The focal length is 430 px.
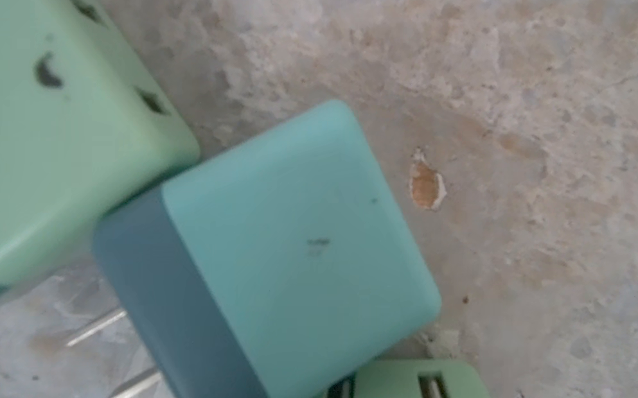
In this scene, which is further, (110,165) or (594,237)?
(594,237)

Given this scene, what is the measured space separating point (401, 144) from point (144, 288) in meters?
0.056

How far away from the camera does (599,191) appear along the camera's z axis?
0.309ft

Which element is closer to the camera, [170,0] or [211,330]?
[211,330]

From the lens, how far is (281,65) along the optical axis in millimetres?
93

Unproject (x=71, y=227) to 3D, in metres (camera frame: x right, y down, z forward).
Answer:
(-0.037, 0.004, 0.072)

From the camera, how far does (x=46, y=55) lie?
70 mm

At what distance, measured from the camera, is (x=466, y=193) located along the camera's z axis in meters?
0.095

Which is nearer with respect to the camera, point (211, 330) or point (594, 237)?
point (211, 330)

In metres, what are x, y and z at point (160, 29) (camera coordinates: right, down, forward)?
(-0.032, -0.032, 0.093)

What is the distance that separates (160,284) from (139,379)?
0.041 meters

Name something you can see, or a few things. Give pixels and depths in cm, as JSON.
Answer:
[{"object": "teal plug", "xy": [292, 251], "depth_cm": 7.1}]

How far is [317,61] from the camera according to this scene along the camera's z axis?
93 millimetres

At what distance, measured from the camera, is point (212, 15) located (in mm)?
93

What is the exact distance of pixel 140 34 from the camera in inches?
3.68

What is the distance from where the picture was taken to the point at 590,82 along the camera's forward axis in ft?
0.301

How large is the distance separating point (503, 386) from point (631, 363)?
1.31 inches

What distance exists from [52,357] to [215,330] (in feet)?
0.168
